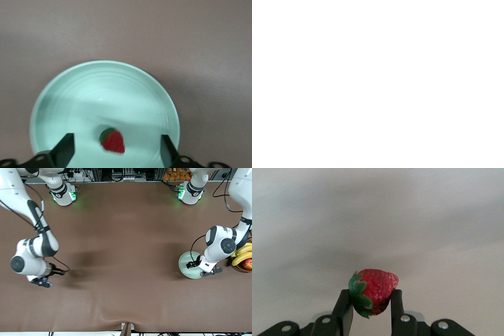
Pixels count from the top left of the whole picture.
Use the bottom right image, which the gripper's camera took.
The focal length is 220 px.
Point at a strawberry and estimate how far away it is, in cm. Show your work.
Pixel: (371, 292)
Opposite edges: (358, 313), (379, 270)
Span in the image = sqrt((379 - 358)^2 + (313 - 270)^2) = 48 px
True span: about 3.2 cm
Distance = focal length * true span / span in the image = 220 * 3.2 / 48 = 14.7 cm
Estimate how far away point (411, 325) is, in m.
0.111
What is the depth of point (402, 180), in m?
0.224
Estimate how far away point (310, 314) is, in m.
0.276
